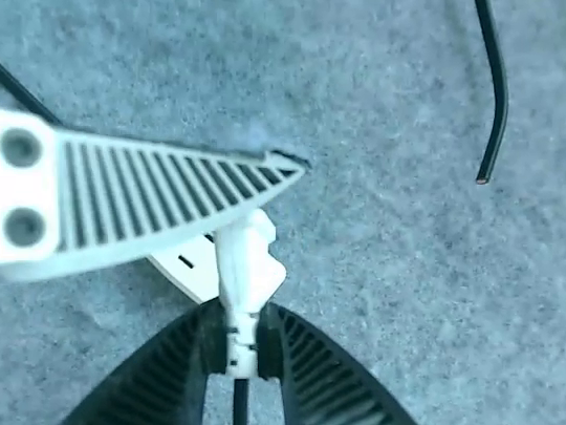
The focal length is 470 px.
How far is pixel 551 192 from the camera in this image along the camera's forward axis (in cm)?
19.5

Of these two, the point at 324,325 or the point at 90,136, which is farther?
the point at 324,325

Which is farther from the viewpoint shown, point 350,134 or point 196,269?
point 350,134

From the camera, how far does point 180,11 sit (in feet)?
0.633

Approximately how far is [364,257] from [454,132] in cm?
6.3

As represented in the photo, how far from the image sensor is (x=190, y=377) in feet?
0.316

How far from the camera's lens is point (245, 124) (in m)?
0.191

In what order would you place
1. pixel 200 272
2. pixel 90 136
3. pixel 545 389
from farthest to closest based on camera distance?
pixel 545 389
pixel 200 272
pixel 90 136

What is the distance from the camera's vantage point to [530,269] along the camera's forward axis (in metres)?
0.192

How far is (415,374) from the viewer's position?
0.186 m

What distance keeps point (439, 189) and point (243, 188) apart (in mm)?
115

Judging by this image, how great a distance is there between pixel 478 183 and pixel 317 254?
0.066 metres

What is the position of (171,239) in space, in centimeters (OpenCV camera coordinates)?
(-2.1, 0.5, 9.0)

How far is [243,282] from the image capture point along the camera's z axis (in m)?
0.119

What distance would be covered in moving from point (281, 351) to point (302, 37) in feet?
0.441

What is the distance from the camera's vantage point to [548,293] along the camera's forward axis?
0.192 metres

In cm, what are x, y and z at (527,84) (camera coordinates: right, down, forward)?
(10.1, -5.3, 19.9)
